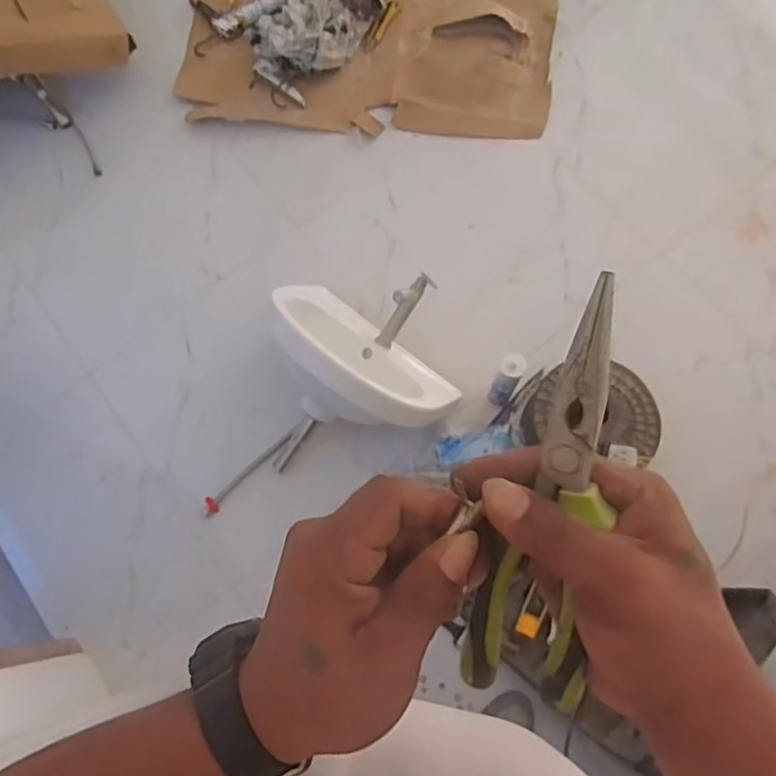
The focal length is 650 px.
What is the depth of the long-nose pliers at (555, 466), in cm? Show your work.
Opposite edges: (608, 272), (566, 710)
True size parallel to the image plane ≈ 18.5 cm
Apparent size = sqrt((608 - 566)^2 + (710 - 272)^2) = 440 px
Distance = focal length * true size / apparent size = 650 * 18.5 / 440 = 27.3 cm
